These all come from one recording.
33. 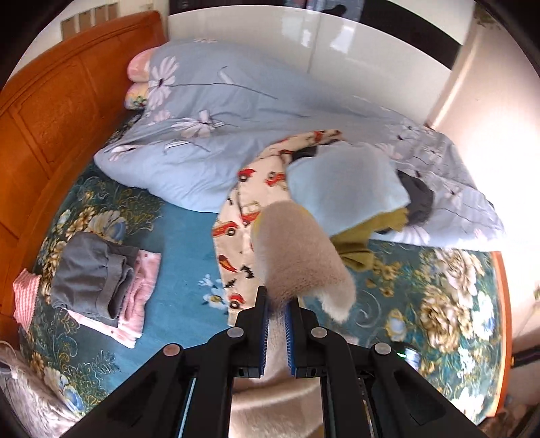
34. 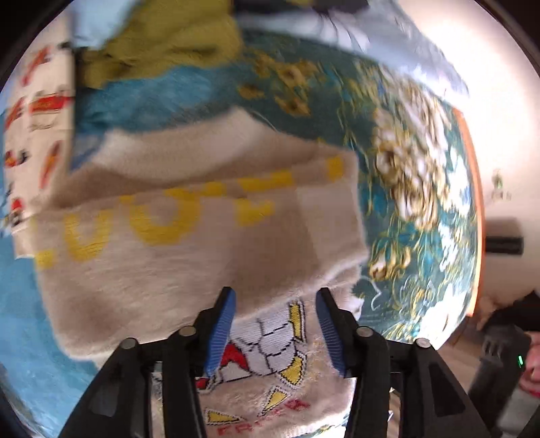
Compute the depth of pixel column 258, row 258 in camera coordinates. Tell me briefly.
I'd say 15.3 centimetres.
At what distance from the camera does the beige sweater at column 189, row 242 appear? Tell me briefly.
It's about 13.9 centimetres away.
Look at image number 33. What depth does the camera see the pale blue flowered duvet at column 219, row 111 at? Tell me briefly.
Roughly 67.0 centimetres from the viewpoint.
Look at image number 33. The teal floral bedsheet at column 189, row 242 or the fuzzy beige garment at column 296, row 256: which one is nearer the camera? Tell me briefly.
The fuzzy beige garment is nearer the lens.
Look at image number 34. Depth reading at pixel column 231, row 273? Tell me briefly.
It's 14.4 centimetres away.
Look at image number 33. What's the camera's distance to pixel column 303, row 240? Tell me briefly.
Looks like 14.4 centimetres.
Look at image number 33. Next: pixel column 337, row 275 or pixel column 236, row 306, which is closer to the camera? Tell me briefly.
It's pixel column 337, row 275.
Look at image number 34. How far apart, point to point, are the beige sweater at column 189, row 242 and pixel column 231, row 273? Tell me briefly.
~3.7 centimetres
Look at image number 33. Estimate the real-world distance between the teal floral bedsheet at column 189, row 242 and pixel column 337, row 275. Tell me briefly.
They're about 44.0 centimetres apart.
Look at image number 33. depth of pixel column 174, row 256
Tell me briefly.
Roughly 47.5 centimetres from the viewpoint.
